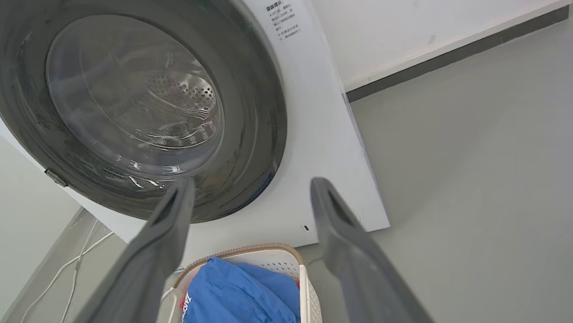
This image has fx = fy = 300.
Prompt: Which sits in front relative to the camera, the spot at 247,31 or the spot at 178,98?
Response: the spot at 247,31

Prompt: What depth does the camera see the spot at 497,283 at? Roughly is fine. Don't use digits.
Response: fifty-three centimetres

Prompt: please estimate depth for the spot at 500,164
Roughly is fine. Don't use digits.
Response: seventy centimetres

Prompt: distance camera the spot at 294,153
Roughly is fine. Don't use digits.
Response: fifty-two centimetres

